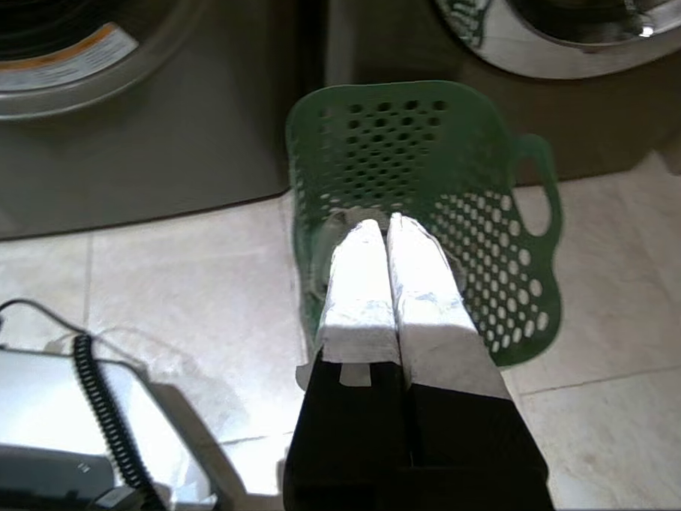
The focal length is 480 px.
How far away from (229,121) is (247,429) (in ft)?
1.485

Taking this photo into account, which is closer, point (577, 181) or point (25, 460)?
point (25, 460)

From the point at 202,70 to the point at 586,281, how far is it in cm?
73.1

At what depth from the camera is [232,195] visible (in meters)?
0.854

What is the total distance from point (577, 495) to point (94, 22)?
2.959 feet

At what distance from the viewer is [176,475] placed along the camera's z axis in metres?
0.480

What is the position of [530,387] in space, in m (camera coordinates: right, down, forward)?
(0.307, 0.213, 0.787)

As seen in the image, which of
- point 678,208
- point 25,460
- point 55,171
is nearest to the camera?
point 25,460

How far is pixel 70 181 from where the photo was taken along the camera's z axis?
72.0cm

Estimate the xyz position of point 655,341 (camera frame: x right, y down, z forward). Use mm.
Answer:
(544, 149, 834)

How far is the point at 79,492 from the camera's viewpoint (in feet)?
1.513

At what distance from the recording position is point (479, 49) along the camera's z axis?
0.606 meters

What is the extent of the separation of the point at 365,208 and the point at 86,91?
1.476 ft

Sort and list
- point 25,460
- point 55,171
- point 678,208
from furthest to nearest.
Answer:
1. point 678,208
2. point 55,171
3. point 25,460

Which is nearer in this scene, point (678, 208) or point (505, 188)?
point (505, 188)

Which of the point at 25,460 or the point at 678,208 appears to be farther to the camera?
the point at 678,208

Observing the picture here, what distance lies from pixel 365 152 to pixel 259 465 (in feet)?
1.591

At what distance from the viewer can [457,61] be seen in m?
0.630

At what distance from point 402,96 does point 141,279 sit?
1.688 ft

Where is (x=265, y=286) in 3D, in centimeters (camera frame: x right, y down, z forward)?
(-12.7, 5.1, 82.7)

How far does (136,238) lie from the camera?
850 mm

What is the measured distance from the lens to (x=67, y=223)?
802 millimetres

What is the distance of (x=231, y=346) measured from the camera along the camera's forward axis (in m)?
0.781
